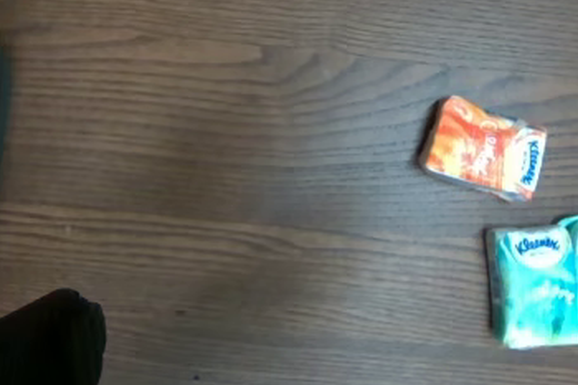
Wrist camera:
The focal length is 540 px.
**Is a right pan the correct fix for the orange packet at x=484, y=151 being off-centre?
a: no
b: yes**
b

**To push the teal packet at x=529, y=253 off the farther of the photo's left and right edges, which side of it do I poke, right or left?
a: right
b: left**
a

**If you swept your gaze across the photo from one side edge to the other, which edge, left or right, should you start from to reach the orange packet at x=484, y=151 as early as possible?
a: right
b: left**
a

**If this photo were rotated 180 degrees, would the teal packet at x=529, y=253 end up left of centre?
a: no
b: yes**
b

